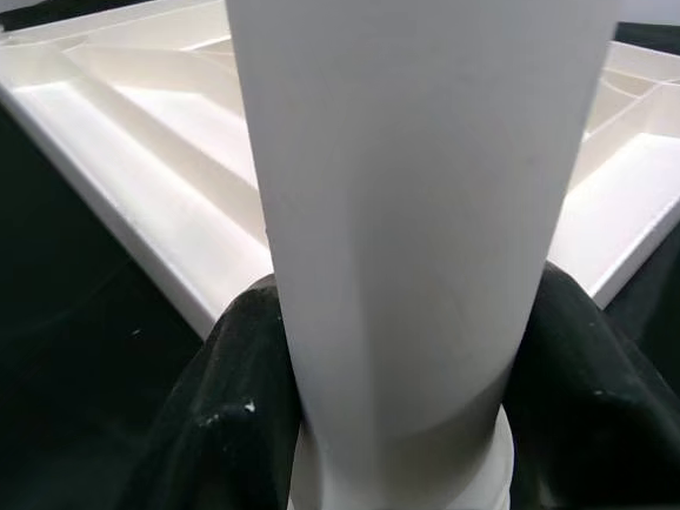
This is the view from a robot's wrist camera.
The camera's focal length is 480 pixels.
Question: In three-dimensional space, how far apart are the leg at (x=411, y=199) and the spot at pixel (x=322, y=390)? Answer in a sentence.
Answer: They're about 3.1 cm apart.

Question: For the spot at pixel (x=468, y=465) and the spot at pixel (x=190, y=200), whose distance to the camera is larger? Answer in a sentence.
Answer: The spot at pixel (x=190, y=200), it's more distant.

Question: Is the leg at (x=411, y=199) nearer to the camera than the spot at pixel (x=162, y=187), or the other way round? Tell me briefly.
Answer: Closer: the leg at (x=411, y=199)

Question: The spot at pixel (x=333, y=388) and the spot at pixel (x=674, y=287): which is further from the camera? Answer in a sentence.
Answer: That's the spot at pixel (x=674, y=287).

